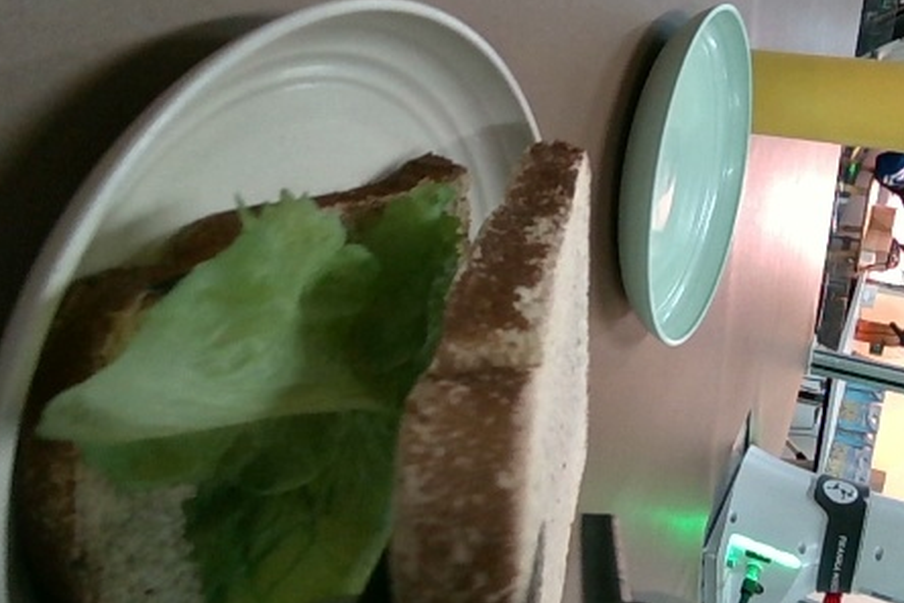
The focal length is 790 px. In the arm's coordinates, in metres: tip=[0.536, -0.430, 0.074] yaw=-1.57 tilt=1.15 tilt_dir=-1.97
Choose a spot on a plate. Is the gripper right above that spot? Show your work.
Plate: pixel (339, 90)
Going straight down, the gripper lands at: (356, 502)
Offset right in the picture ~ 0.056 m, after correcting for the viewing angle (in raw pixels, the point is left of the landing spot)
Offset up in the picture ~ 0.079 m
Picture right, in the arm's axes = (cos(yaw), sin(yaw)) = (cos(-1.57), sin(-1.57)) = (0.001, -1.000)
Picture up, in the arm's axes = (-sin(yaw), cos(yaw)) = (1.000, 0.001)
Move = offset right * picture right + offset up * picture up = 0.056 * (0.001, -1.000) + 0.079 * (1.000, 0.001) = (0.079, -0.056) m
Target = tip + move = (0.536, -0.430) + (0.079, -0.056) = (0.615, -0.486) m
Length of the move = sqrt(0.079**2 + (-0.056)**2) = 0.097 m
Lined up (within 0.02 m)? 0.097 >= 0.02, so no
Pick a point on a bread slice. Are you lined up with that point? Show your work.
Bread slice: pixel (493, 430)
Going straight down, the gripper lands at: (356, 502)
Offset right in the picture ~ -0.031 m, after correcting for the viewing angle (in raw pixels, the point is right of the landing spot)
Offset up in the picture ~ 0.062 m
Picture right, in the arm's axes = (cos(yaw), sin(yaw)) = (cos(-1.57), sin(-1.57)) = (0.001, -1.000)
Picture up, in the arm's axes = (-sin(yaw), cos(yaw)) = (1.000, 0.001)
Move = offset right * picture right + offset up * picture up = -0.031 * (0.001, -1.000) + 0.062 * (1.000, 0.001) = (0.062, 0.031) m
Target = tip + move = (0.536, -0.430) + (0.062, 0.031) = (0.598, -0.399) m
Length of the move = sqrt(0.062**2 + 0.031**2) = 0.069 m
Lined up (within 0.02 m)? 0.069 >= 0.02, so no
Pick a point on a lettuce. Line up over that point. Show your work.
Lettuce: pixel (257, 386)
Going straight down, the gripper lands at: (356, 502)
Offset right in the picture ~ -0.016 m
Offset up in the picture ~ 0.041 m
Picture right, in the arm's axes = (cos(yaw), sin(yaw)) = (cos(-1.57), sin(-1.57)) = (0.001, -1.000)
Picture up, in the arm's axes = (-sin(yaw), cos(yaw)) = (1.000, 0.001)
Move = offset right * picture right + offset up * picture up = -0.016 * (0.001, -1.000) + 0.041 * (1.000, 0.001) = (0.041, 0.016) m
Target = tip + move = (0.536, -0.430) + (0.041, 0.016) = (0.577, -0.414) m
Length of the move = sqrt(0.041**2 + 0.016**2) = 0.044 m
Lined up before the move (within 0.02 m)? 0.044 >= 0.02, so no
